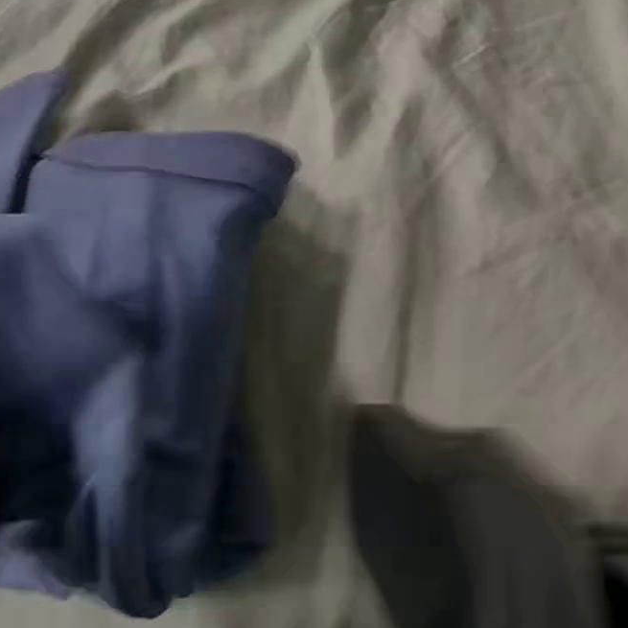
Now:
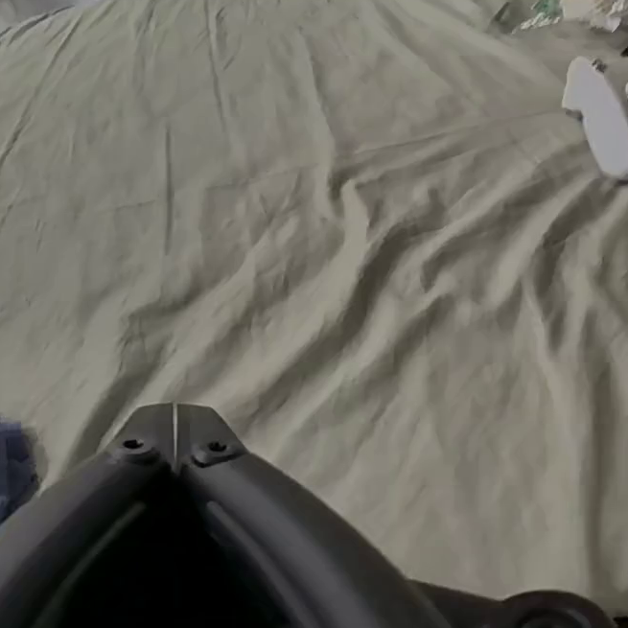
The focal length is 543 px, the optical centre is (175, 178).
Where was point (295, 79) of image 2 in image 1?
out of view
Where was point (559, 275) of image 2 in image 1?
[372, 46]
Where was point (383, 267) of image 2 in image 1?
[112, 34]
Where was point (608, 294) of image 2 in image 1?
[449, 78]
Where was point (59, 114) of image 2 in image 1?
out of view
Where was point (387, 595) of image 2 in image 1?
on the gripper
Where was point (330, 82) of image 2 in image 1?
out of view
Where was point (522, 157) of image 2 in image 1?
out of view
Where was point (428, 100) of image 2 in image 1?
out of view
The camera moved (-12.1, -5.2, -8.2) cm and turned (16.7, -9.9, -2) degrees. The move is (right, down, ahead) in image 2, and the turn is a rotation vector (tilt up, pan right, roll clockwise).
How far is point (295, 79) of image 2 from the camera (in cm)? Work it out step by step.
Match in image 1: out of view, so can't triangulate
Depth by eye: about 57.6 cm
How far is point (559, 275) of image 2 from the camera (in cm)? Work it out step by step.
Match in image 1: (372, 46)
Lens distortion: too large to triangulate
Depth by eye: about 28.2 cm
